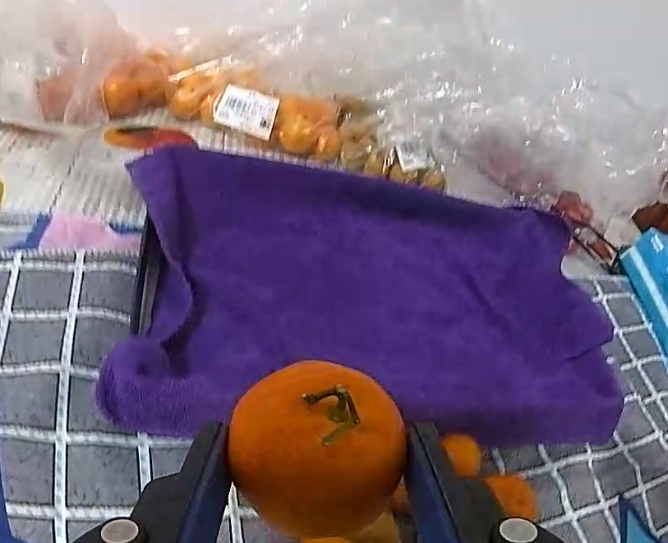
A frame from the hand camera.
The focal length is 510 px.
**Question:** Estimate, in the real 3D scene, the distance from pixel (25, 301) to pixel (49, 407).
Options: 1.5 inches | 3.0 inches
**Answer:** 3.0 inches

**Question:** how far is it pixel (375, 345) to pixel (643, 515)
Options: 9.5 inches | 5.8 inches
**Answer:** 9.5 inches

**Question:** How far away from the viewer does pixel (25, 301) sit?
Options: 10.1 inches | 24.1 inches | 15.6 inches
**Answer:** 10.1 inches

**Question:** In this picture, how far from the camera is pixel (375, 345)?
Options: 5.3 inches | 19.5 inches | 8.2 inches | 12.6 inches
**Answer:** 12.6 inches

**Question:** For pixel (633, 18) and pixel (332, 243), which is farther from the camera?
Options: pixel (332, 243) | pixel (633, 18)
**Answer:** pixel (633, 18)

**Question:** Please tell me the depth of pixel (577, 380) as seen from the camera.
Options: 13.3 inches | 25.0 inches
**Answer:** 13.3 inches

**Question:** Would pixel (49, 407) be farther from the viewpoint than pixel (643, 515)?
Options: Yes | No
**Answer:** No

